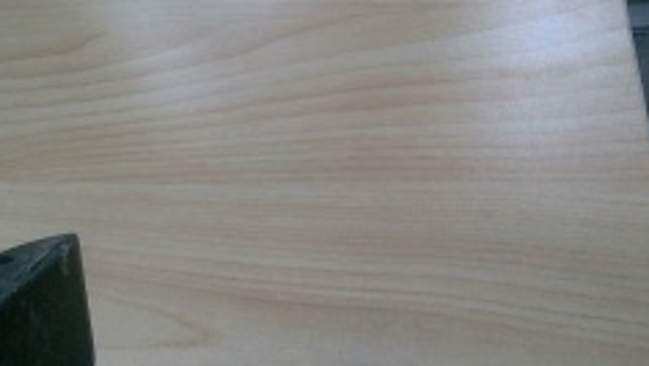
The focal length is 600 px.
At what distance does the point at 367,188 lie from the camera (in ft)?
0.531

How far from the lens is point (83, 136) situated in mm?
206

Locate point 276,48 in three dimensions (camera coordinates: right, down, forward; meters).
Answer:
(-0.017, -0.048, 0.218)

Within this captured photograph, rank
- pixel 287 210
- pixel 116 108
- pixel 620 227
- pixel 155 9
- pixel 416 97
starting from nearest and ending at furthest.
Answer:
pixel 620 227 < pixel 287 210 < pixel 416 97 < pixel 116 108 < pixel 155 9

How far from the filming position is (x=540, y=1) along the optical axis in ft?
0.675

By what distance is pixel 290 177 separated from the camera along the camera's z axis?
17.1cm

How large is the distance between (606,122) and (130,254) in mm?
134

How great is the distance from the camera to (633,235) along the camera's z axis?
135 mm

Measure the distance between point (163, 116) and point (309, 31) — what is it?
61 mm

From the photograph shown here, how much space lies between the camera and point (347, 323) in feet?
0.441

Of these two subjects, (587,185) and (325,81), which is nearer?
(587,185)

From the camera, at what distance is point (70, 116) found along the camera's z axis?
21.6 cm

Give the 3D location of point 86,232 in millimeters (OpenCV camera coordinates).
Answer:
(-69, 14, 172)

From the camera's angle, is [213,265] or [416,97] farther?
[416,97]

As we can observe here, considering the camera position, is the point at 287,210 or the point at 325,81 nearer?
the point at 287,210

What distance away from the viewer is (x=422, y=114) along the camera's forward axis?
0.178 meters

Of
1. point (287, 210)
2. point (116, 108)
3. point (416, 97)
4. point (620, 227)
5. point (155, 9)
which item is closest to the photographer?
point (620, 227)

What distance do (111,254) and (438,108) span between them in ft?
0.336

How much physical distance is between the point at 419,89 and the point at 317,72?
0.037 meters

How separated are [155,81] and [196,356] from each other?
0.118 metres

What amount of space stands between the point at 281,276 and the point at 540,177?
70 mm

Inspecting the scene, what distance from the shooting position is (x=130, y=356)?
14.0cm

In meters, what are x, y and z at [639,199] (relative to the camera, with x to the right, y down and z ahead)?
(0.075, 0.004, 0.141)
